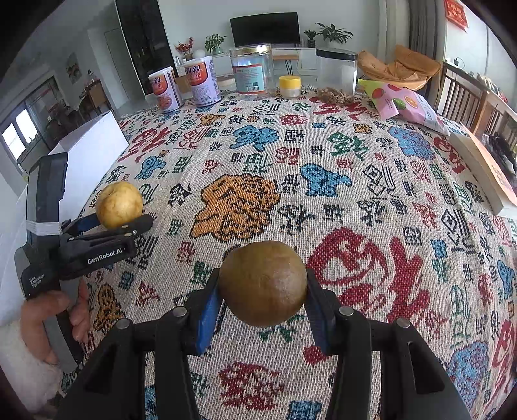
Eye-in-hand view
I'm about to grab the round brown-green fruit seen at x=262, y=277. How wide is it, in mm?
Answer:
about 45 millimeters
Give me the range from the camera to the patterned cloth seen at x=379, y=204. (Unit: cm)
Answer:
about 18.1 centimeters
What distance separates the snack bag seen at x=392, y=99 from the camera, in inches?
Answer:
about 10.0 inches
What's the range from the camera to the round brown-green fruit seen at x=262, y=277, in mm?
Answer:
about 88 millimeters
